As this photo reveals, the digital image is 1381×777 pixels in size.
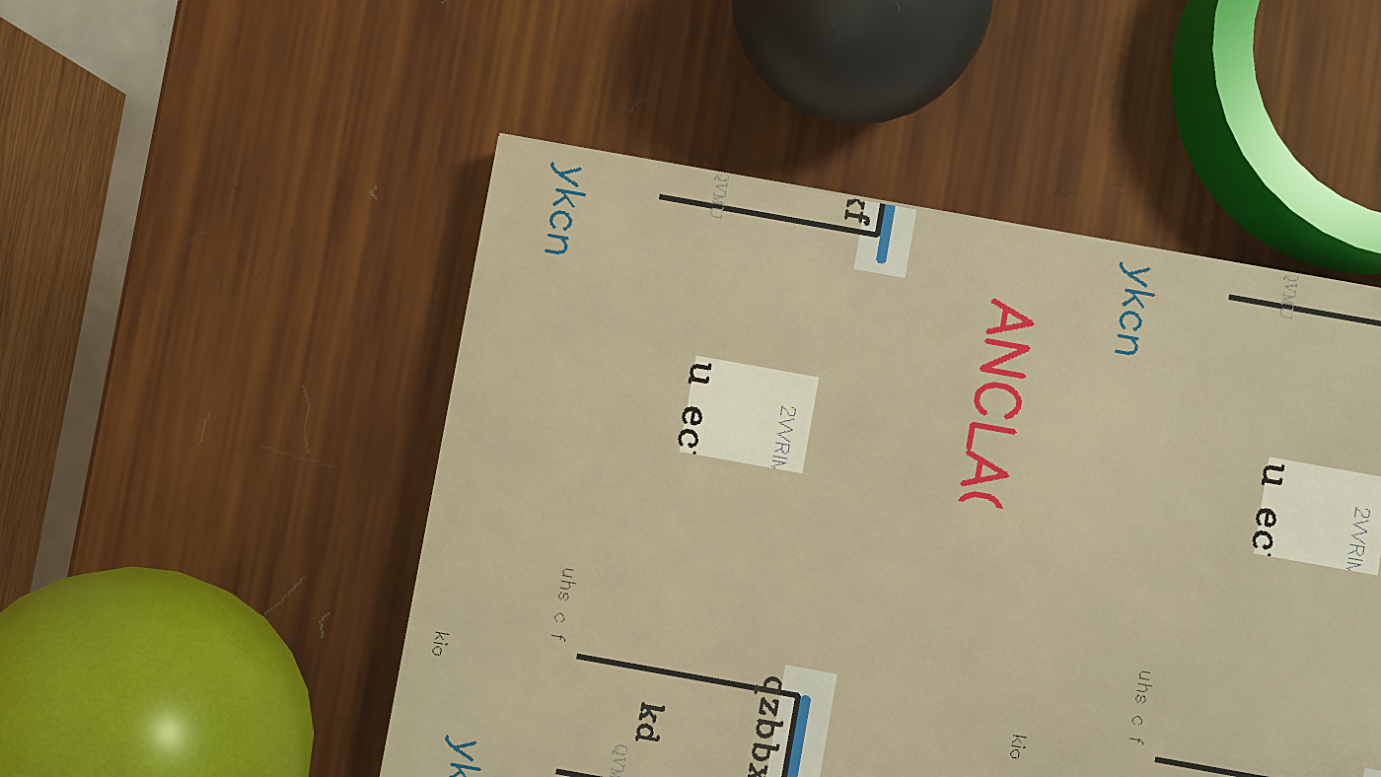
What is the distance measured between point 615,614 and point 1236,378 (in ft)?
0.490

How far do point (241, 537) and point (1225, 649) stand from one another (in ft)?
0.746

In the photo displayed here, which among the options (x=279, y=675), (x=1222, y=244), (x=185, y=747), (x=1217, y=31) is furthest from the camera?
(x=1222, y=244)

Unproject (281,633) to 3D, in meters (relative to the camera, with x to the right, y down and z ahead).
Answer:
(-0.096, 0.058, 0.295)

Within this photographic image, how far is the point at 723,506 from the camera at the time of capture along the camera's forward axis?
0.280 meters

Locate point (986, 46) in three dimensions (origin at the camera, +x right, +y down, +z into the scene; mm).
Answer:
(71, -82, 301)

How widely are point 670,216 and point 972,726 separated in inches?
5.21

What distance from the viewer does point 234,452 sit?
29.6cm

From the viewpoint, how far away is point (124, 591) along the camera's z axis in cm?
24.7

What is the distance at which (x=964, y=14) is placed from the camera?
0.832 feet

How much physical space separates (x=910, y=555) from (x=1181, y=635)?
2.47 inches

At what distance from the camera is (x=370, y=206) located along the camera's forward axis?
299 mm

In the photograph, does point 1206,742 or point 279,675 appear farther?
point 1206,742

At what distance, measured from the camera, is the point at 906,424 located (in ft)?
0.921

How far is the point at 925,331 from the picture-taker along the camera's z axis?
11.09 inches

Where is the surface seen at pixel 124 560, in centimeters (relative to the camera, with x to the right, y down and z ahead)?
(-13.4, 4.1, 29.5)

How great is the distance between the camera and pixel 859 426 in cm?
28.1

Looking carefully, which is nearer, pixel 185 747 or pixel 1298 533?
pixel 185 747

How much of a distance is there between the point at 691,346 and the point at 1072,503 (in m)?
0.092

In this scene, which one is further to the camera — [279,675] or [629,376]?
[629,376]

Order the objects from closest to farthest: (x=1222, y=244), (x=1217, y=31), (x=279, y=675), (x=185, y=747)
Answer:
(x=185, y=747) → (x=279, y=675) → (x=1217, y=31) → (x=1222, y=244)

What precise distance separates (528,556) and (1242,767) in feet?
0.543

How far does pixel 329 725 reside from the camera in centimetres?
29.4
